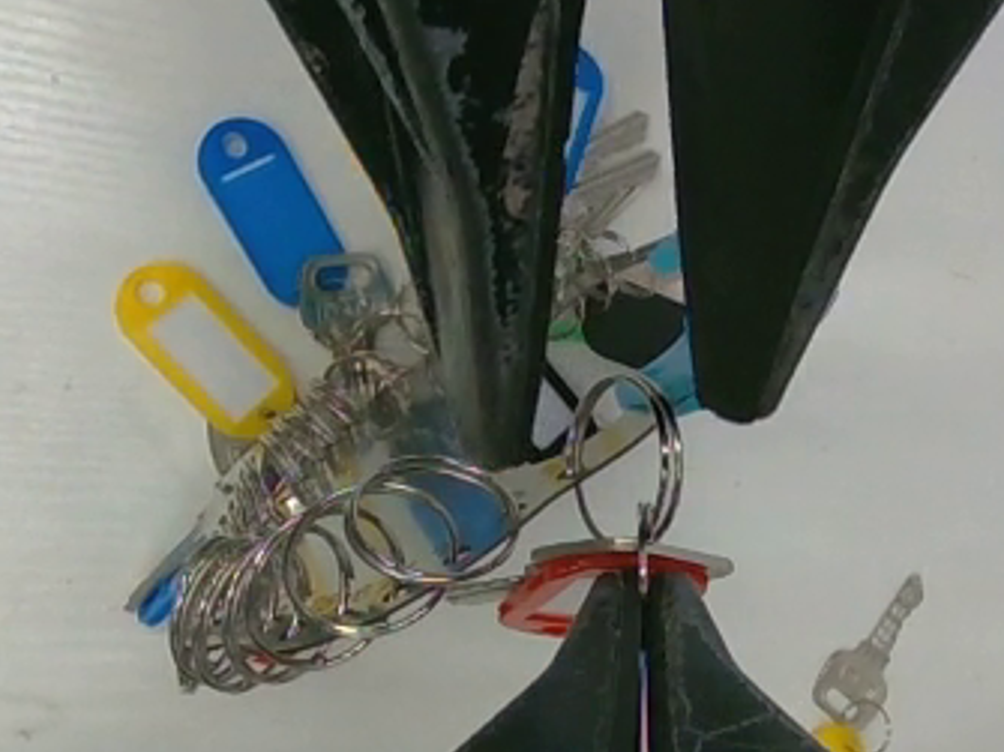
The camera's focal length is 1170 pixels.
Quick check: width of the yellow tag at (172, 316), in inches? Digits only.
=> 0.9
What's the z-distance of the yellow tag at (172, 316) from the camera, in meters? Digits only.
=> 0.277
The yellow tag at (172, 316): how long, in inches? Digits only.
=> 1.8
